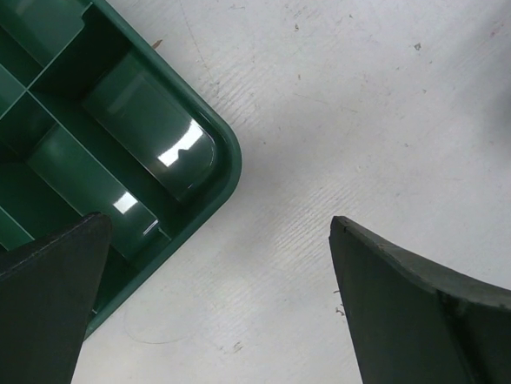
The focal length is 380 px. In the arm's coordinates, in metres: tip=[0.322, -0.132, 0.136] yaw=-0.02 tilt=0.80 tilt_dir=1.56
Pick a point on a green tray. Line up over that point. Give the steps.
Green tray: pixel (36, 124)
Where the gripper would land: (222, 205)
Gap right in the picture: about -0.127 m
Gap up in the picture: about 0.043 m
Picture right, in the arm's axes = (cos(yaw), sin(yaw)) = (cos(-0.02), sin(-0.02)) = (1.000, -0.020)
Picture up, in the arm's axes = (-sin(yaw), cos(yaw)) = (0.020, 1.000)
Move = gap right * picture right + gap up * picture up = -0.127 * (1.000, -0.020) + 0.043 * (0.020, 1.000) = (-0.126, 0.046) m
Target = tip + move = (0.322, -0.132) + (-0.126, 0.046) = (0.196, -0.086) m
Distance to move = sqrt((-0.126)^2 + 0.046^2) = 0.134 m
Lined up before the move (within 0.02 m)? 0.134 >= 0.02, so no
